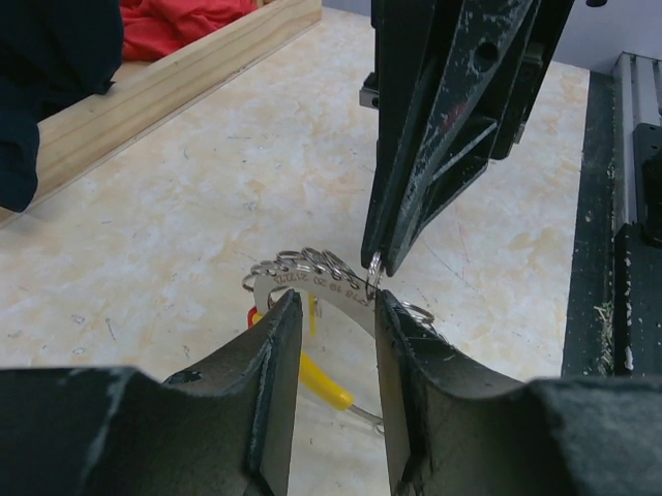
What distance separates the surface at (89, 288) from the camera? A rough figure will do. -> Approximately 11 in.
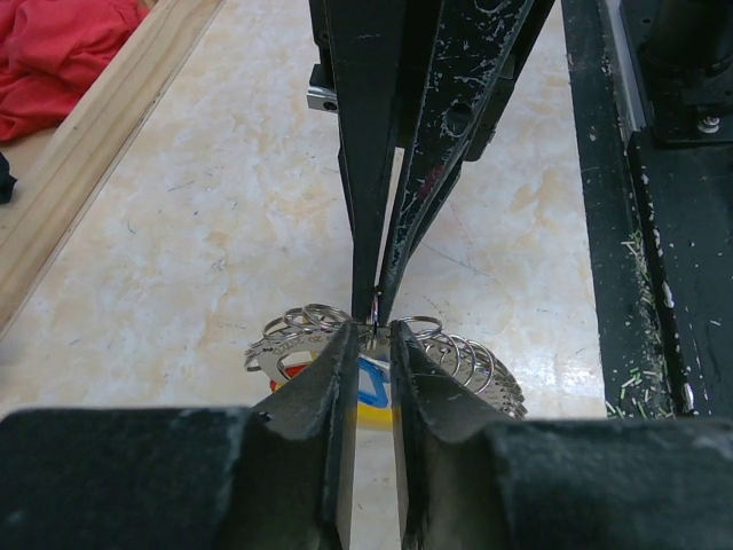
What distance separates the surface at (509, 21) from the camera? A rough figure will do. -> Approximately 4 in.
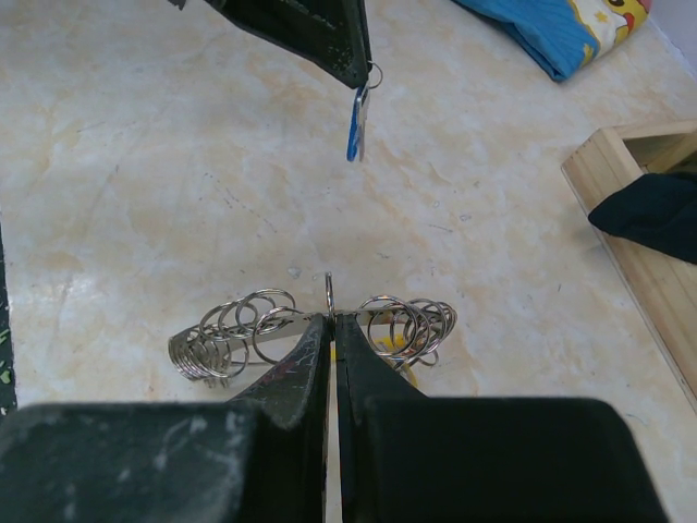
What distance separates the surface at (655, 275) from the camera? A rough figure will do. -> Approximately 13 in.
